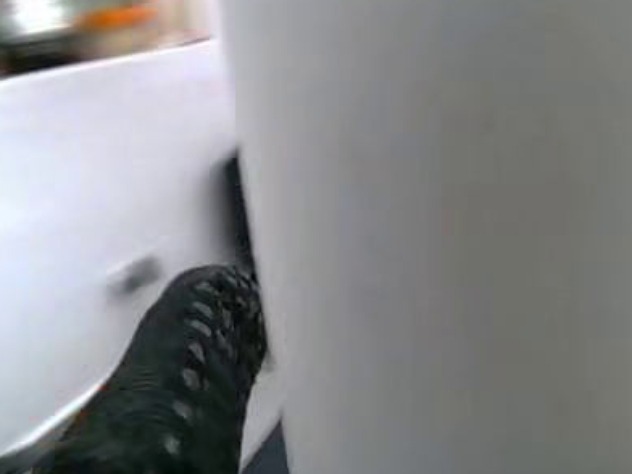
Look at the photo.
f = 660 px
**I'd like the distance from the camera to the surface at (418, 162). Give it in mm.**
62 mm

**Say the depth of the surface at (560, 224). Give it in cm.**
5.9 cm

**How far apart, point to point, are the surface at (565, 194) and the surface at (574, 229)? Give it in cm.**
0.4 cm

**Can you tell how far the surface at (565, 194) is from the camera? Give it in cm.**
5.8 cm

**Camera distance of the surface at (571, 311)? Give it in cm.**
6.3 cm

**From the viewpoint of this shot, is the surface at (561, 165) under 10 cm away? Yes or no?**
yes

